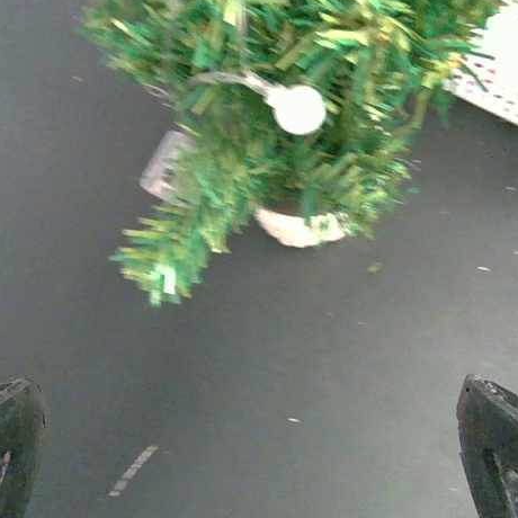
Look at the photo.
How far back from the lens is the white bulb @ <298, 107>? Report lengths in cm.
About 14.2 cm
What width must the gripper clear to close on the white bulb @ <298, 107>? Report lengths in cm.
About 1.7 cm
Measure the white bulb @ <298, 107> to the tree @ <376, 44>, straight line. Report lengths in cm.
About 3.7 cm
